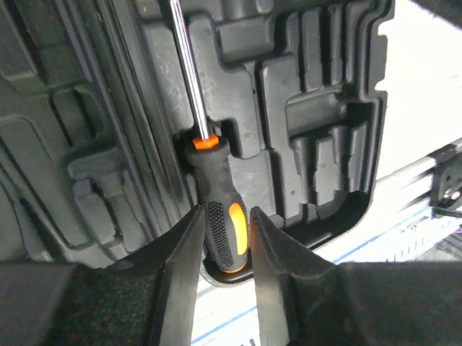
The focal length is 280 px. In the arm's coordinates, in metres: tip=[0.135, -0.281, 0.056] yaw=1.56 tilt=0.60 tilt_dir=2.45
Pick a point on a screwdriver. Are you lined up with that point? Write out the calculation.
Screwdriver: pixel (227, 234)
Where the gripper would land, going straight down: (213, 196)
Offset right in the picture ≈ 0.006 m
Offset up in the picture ≈ -0.026 m
Picture right, in the arm's axes = (cos(yaw), sin(yaw)) = (cos(1.56), sin(1.56)) = (0.011, 1.000)
Picture up, in the arm's axes = (-sin(yaw), cos(yaw)) = (-1.000, 0.011)
Move = offset right * picture right + offset up * picture up = 0.006 * (0.011, 1.000) + (-0.026) * (-1.000, 0.011) = (0.026, 0.006) m
Goal = tip + move = (0.135, -0.281) + (0.026, 0.006) = (0.161, -0.275) m
Distance to move = sqrt(0.026^2 + 0.006^2) = 0.027 m
Lined up (within 0.02 m)? 0.027 >= 0.02, so no
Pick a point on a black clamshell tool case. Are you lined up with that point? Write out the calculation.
Black clamshell tool case: pixel (97, 180)
Where the gripper would land, going straight down: (213, 196)
Offset right in the picture ≈ -0.060 m
Offset up in the picture ≈ 0.016 m
Picture right, in the arm's axes = (cos(yaw), sin(yaw)) = (cos(1.56), sin(1.56)) = (0.011, 1.000)
Picture up, in the arm's axes = (-sin(yaw), cos(yaw)) = (-1.000, 0.011)
Move = offset right * picture right + offset up * picture up = -0.060 * (0.011, 1.000) + 0.016 * (-1.000, 0.011) = (-0.017, -0.060) m
Goal = tip + move = (0.135, -0.281) + (-0.017, -0.060) = (0.118, -0.341) m
Distance to move = sqrt((-0.017)^2 + (-0.060)^2) = 0.062 m
Lined up (within 0.02 m)? 0.062 >= 0.02, so no
